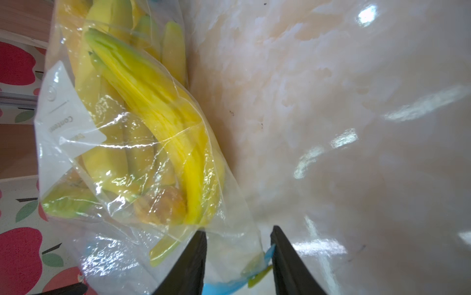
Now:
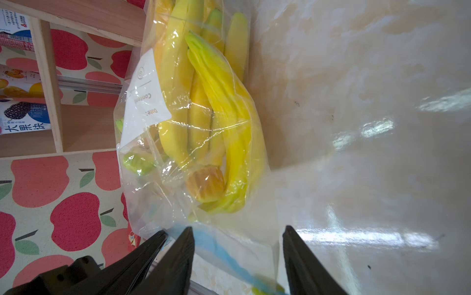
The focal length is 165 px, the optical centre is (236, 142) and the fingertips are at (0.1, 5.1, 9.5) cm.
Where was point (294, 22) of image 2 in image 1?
[225, 31]
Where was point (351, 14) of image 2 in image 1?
[270, 22]
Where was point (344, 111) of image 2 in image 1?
[271, 119]
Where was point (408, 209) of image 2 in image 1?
[335, 220]
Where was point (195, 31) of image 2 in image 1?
[122, 37]
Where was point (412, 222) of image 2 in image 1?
[339, 233]
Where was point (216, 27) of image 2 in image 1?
[147, 34]
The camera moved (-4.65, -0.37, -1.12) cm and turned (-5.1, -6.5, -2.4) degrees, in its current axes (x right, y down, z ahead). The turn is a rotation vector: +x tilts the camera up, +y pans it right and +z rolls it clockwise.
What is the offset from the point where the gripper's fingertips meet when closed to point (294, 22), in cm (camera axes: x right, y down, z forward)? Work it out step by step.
Match in image 1: (225, 31)
Lens distortion: small
Without the rotation = (225, 31) rotated by (5.1, 6.5, 2.4) degrees = (249, 8)
Parallax in x = 249 − 294 = -45 px
Pixels from centre = 249 − 236 = 13 px
Depth = (focal length × move right − pixels from centre × move ahead) ÷ parallax = (165 × (-4.65) − 13 × (-1.12)) ÷ (-45) = (-767.25 − (-14.56)) ÷ (-45) = -752.69 ÷ (-45) = 16.7 cm
Right of the camera ≈ 5.9 cm
Down from the camera ≈ -11.4 cm
From the fingertips = (right, down, depth) − fingertips = (5.9, -11.4, 16.7) − (0.1, 5.1, 9.5) = (5.8, -16.5, 7.2) cm
Between the fingers? no
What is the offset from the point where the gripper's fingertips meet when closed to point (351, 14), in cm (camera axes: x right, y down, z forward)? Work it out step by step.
Match in image 1: (270, 22)
Lens distortion: small
Without the rotation = (270, 22) rotated by (5.1, 6.5, 2.4) degrees = (299, -5)
Parallax in x = 299 − 351 = -52 px
Pixels from centre = 299 − 236 = 63 px
Depth = (focal length × move right − pixels from centre × move ahead) ÷ parallax = (165 × (-4.65) − 63 × (-1.12)) ÷ (-52) = (-767.25 − (-70.56)) ÷ (-52) = -696.69 ÷ (-52) = 13.4 cm
Right of the camera ≈ 9.4 cm
Down from the camera ≈ -9.7 cm
From the fingertips = (right, down, depth) − fingertips = (9.4, -9.7, 13.4) − (0.1, 5.1, 9.5) = (9.3, -14.8, 3.9) cm
Between the fingers? no
